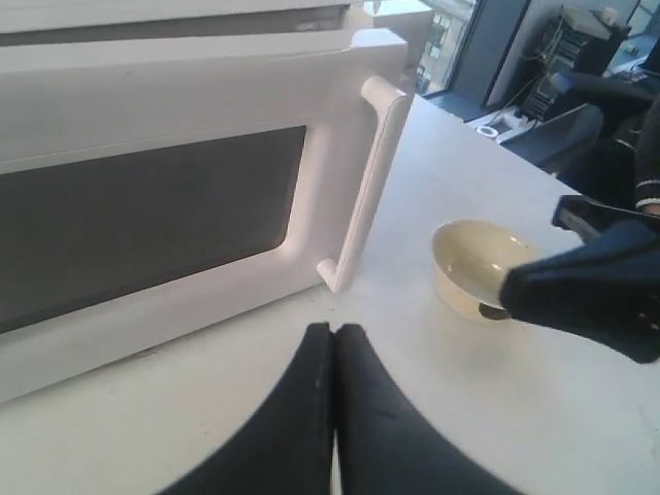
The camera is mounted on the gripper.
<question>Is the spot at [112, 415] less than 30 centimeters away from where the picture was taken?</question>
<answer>no</answer>
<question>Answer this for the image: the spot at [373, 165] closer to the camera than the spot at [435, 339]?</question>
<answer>yes</answer>
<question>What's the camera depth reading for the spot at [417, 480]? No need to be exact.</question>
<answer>6 centimeters</answer>
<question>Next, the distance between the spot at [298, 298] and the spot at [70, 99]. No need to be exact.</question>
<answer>30 centimeters</answer>
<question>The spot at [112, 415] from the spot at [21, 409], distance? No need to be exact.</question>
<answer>6 centimeters</answer>
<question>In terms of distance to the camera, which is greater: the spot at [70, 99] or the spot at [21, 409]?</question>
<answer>the spot at [21, 409]</answer>
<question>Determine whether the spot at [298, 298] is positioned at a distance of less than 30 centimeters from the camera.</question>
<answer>no</answer>
